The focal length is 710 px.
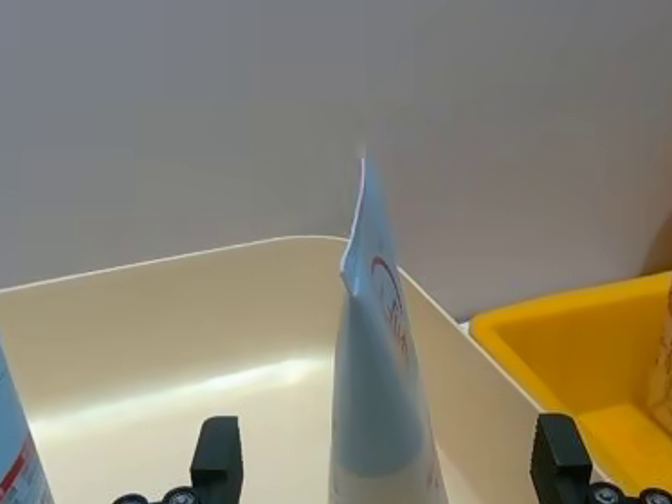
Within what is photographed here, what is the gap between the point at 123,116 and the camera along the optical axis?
35.1 centimetres

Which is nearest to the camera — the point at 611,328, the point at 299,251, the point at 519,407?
the point at 519,407

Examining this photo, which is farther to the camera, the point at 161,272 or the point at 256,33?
the point at 161,272

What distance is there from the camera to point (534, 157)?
43.3cm

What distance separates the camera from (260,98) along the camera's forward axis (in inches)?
14.48

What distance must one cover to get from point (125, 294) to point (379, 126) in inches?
6.42

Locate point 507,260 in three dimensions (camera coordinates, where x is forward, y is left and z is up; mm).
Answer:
(458, -111, -6)

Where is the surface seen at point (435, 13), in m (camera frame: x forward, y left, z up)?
(0.378, -0.052, 0.124)

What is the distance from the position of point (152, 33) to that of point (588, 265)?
0.315 metres

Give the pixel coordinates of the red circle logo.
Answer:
(390, 288)

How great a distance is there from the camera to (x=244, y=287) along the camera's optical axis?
39.6 cm

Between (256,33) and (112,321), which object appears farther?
(112,321)

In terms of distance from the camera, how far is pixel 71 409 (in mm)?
383

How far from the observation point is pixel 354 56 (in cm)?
37.4

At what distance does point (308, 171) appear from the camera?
391 mm

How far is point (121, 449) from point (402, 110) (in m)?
0.234

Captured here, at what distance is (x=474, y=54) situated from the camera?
39.5 cm

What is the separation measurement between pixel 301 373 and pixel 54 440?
0.136 meters
